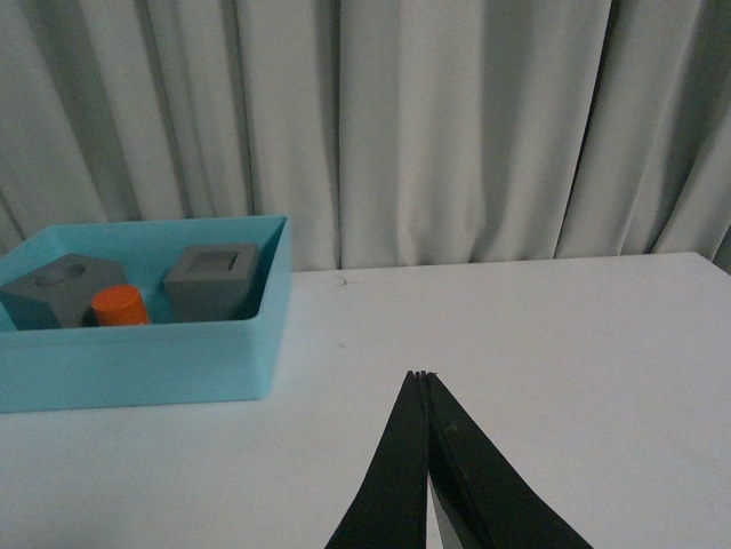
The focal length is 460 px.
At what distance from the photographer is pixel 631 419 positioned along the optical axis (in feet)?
1.414

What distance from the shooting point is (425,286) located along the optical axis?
2.098 ft

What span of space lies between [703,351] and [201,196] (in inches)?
25.05

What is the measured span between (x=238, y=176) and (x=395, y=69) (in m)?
0.239

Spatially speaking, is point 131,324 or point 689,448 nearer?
point 689,448

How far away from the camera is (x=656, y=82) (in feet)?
1.764

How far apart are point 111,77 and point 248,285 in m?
0.278

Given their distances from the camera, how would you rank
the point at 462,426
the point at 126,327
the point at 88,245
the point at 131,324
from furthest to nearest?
the point at 88,245 → the point at 131,324 → the point at 126,327 → the point at 462,426

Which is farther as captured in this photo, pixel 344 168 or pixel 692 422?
pixel 344 168

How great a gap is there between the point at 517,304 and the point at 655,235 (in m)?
0.276

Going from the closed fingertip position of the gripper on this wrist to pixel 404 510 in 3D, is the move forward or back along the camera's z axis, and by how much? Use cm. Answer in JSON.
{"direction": "back", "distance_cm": 3.8}

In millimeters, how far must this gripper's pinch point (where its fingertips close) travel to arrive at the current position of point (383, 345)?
435

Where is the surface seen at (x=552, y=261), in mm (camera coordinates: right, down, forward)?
(283, -28, 691)

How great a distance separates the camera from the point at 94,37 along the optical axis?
1.577ft

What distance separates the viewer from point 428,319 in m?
0.571

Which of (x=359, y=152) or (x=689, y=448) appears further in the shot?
(x=359, y=152)

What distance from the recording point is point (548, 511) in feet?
0.204

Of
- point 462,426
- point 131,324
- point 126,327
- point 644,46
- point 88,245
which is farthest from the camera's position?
point 88,245

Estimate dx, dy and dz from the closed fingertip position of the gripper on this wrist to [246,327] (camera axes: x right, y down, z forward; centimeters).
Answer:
(-11.4, 2.0, 30.3)

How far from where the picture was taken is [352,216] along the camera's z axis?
63.3cm

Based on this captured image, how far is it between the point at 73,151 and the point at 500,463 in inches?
25.95

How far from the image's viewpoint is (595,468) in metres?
0.386

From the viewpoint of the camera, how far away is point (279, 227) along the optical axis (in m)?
0.603

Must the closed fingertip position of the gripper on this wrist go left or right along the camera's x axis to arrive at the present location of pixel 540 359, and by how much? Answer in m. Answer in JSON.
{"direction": "right", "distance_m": 0.187}

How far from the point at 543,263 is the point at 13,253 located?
69.9cm

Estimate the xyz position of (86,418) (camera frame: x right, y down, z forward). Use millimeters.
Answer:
(-277, 137, 447)

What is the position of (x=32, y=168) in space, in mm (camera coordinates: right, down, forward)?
(-422, -141, 569)
